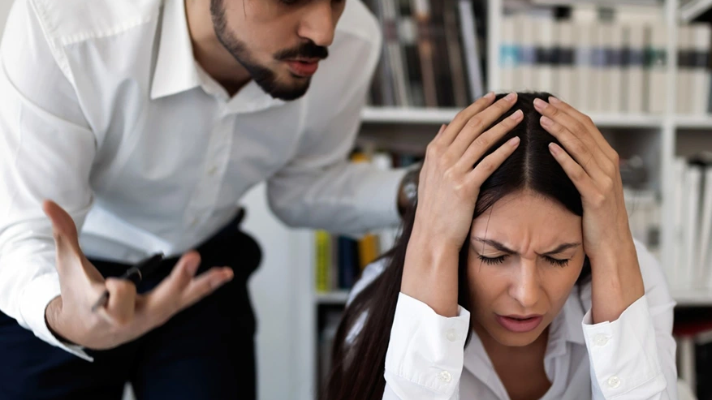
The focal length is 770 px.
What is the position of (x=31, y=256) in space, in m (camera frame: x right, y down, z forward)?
(-0.43, 0.08, 1.03)

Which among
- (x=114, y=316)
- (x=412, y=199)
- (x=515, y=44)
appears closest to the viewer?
(x=114, y=316)

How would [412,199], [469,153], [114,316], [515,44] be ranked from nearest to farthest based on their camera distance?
[114,316]
[469,153]
[412,199]
[515,44]

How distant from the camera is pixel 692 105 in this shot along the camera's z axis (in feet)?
7.04

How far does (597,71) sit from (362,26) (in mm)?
948

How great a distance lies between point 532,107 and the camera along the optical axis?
3.44ft

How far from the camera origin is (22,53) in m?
1.11

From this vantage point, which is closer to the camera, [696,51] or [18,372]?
[18,372]

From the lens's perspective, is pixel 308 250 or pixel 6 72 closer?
pixel 6 72

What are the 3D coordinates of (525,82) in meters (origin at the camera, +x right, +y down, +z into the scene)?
(0.47, -0.33, 2.12)

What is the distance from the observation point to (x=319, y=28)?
3.51 feet

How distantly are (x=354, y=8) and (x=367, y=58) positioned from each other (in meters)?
0.10

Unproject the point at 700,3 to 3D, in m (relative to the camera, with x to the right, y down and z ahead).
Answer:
(0.96, -0.55, 2.12)

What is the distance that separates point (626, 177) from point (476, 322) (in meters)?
1.33

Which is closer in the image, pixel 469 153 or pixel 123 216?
pixel 469 153

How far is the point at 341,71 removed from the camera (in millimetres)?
1419

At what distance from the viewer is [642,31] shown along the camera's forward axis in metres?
2.12

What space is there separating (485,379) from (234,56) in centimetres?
59

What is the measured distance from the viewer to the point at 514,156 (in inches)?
39.7

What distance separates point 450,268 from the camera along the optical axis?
931 mm

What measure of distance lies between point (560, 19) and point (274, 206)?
45.1 inches

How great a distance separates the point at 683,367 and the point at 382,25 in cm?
130

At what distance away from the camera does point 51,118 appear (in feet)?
3.67
